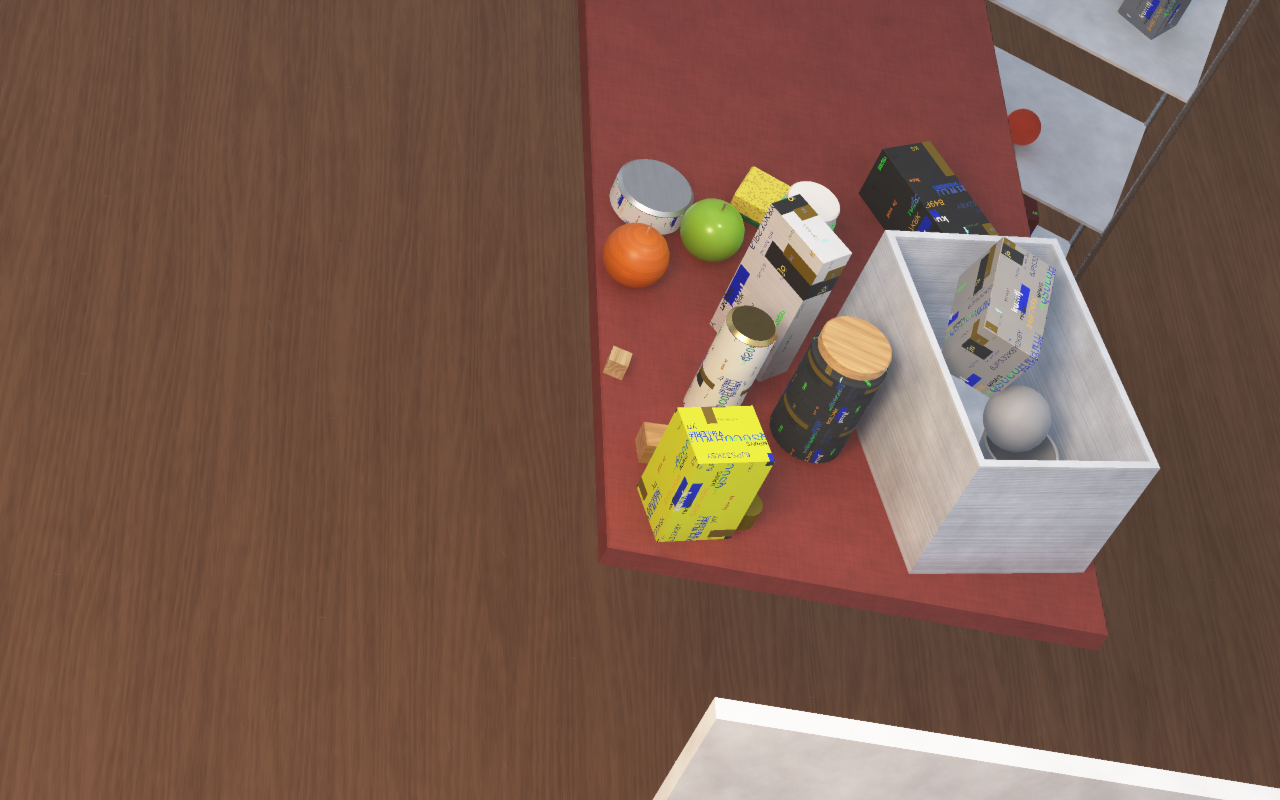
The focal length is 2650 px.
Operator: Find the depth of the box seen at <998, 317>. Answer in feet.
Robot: about 8.4 feet
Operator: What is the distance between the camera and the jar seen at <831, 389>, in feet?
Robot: about 8.4 feet
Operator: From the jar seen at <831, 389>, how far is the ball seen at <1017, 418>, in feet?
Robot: about 0.6 feet
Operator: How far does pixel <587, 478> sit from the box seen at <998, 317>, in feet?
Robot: about 4.2 feet
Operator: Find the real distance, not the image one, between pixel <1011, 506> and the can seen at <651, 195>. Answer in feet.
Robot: about 1.7 feet
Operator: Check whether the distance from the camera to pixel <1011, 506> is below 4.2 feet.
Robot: no
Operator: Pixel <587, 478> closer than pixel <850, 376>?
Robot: no
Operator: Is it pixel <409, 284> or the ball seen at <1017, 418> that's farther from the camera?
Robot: pixel <409, 284>
